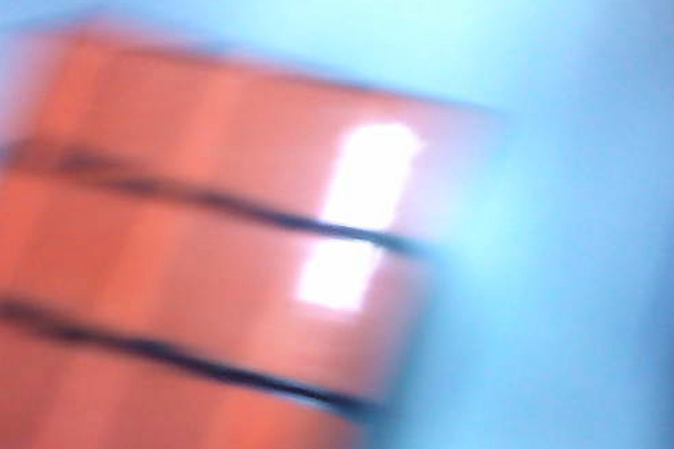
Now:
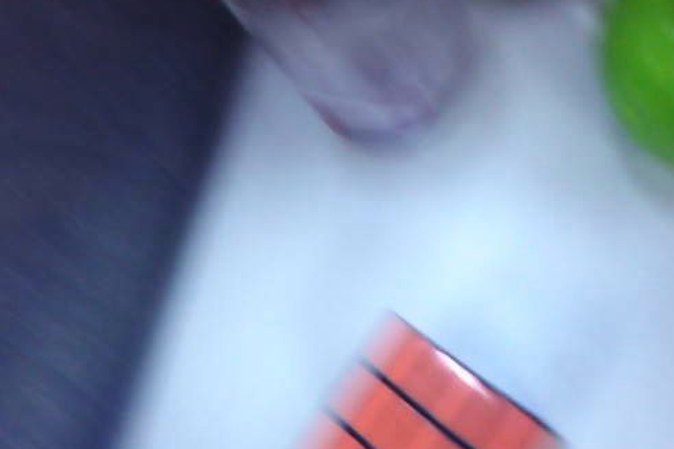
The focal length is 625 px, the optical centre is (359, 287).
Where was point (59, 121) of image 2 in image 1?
out of view
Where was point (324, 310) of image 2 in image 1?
out of view
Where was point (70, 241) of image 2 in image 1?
out of view
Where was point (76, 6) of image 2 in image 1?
out of view
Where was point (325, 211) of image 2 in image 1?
out of view
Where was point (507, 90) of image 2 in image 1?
out of view
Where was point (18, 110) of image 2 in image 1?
out of view
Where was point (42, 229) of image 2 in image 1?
out of view
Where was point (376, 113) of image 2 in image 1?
out of view
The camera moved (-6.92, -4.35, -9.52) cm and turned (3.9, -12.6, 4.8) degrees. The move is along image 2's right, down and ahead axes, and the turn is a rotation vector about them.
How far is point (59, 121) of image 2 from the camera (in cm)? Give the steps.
Same point in image 1: out of view, so can't triangulate
Estimated depth: about 32.2 cm
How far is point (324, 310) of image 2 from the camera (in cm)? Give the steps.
Same point in image 1: out of view, so can't triangulate
Estimated depth: about 27.6 cm
